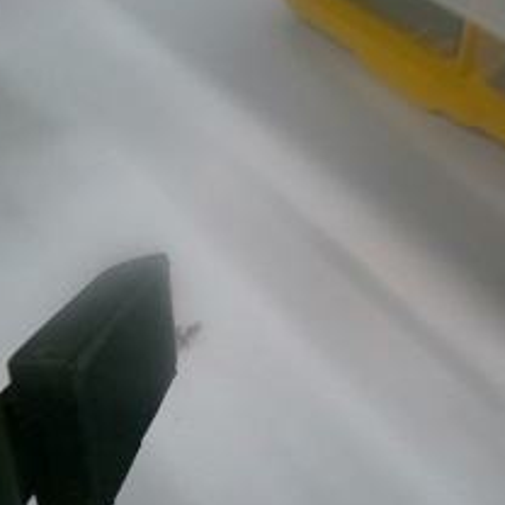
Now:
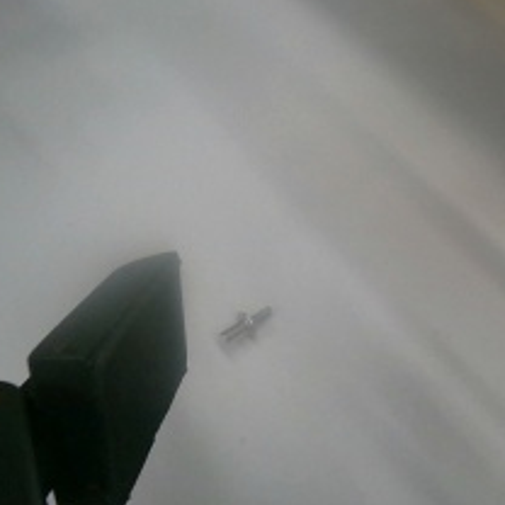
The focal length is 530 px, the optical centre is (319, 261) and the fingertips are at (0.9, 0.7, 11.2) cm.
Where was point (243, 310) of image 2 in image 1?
[179, 323]
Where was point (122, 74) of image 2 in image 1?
[93, 159]
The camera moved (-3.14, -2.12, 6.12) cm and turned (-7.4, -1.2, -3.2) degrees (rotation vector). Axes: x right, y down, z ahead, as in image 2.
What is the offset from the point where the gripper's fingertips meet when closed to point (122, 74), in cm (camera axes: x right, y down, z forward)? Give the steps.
Same point in image 1: (93, 159)
Lens distortion: small
With the camera's turn undone = (93, 159) rotated by (7.4, 1.2, 3.2) degrees = (106, 74)
Disparity in x = 106 - 122 = -16 px
Pixels from centre = 106 - 319 = -213 px
Depth = (focal length * move right - pixels from centre * move ahead) / disparity = (530 * (-3.14) - (-213) * 6.12) / (-16) = (-1664.2 - (-1303.56)) / (-16) = -360.64 / (-16) = 22.5 cm
Right of the camera = (x - centre x) * depth / focal length = (122 - 319) * 22.5 / 530 = -8.4 cm
Down from the camera = (y - centre y) * depth / focal length = (74 - 261) * 22.5 / 530 = -7.9 cm
From the fingertips = (right, down, depth) - fingertips = (-8.4, -7.9, 22.5) - (0.9, 0.7, 11.2) = (-9.3, -8.6, 11.3) cm
Is that point where the fingertips would close? no
